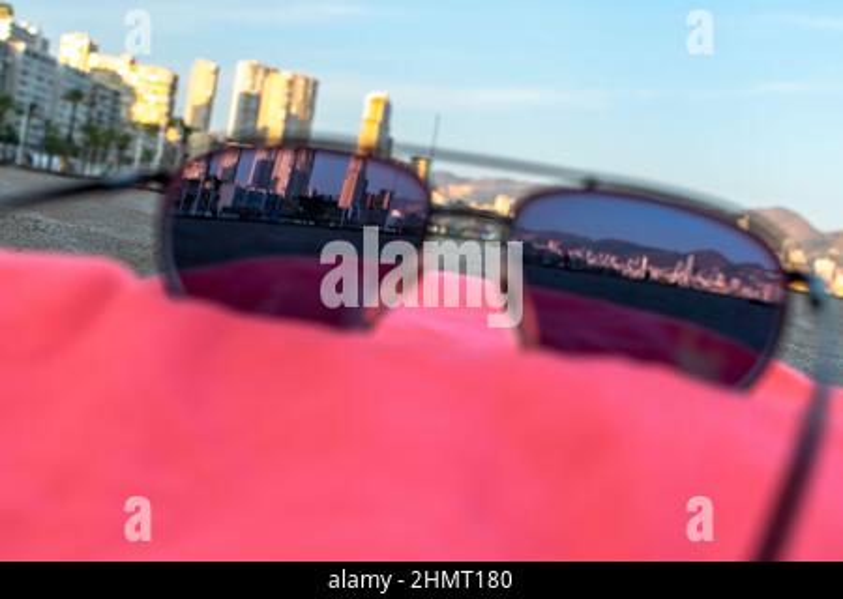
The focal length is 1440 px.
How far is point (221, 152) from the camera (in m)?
0.30
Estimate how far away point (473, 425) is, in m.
0.30
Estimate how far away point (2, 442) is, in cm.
29.7
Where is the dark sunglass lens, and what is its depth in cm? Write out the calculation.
Pixel: (649, 285)
Opposite edges: (514, 238), (780, 324)
Apparent size = √((780 − 514)² + (324 − 238)²) = 280 px
Actual size ≈ 5.8 cm
Depth = focal length × actual size ÷ apparent size = 1440 × 5.8 ÷ 280 = 29.8 cm
